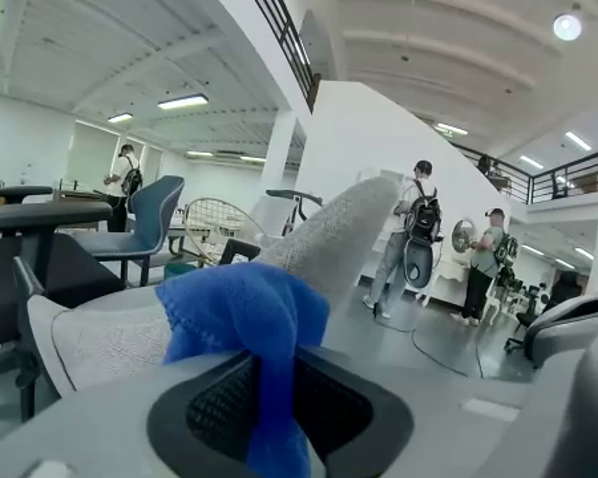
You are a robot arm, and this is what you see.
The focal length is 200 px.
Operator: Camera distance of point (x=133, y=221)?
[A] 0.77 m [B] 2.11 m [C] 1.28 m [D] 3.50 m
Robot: C
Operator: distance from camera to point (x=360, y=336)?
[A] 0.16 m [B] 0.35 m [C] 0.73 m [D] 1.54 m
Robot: D
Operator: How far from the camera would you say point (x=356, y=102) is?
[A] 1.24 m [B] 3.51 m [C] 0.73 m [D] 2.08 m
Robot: B
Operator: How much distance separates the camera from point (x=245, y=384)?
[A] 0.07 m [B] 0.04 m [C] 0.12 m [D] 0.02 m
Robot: A
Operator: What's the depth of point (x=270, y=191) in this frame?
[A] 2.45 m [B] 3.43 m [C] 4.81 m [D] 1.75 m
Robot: A
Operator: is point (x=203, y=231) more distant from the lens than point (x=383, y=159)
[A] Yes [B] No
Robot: B
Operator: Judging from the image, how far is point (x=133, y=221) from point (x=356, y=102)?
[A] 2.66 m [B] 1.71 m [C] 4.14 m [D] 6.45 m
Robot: C
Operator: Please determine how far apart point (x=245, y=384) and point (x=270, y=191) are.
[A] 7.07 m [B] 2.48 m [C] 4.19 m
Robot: B
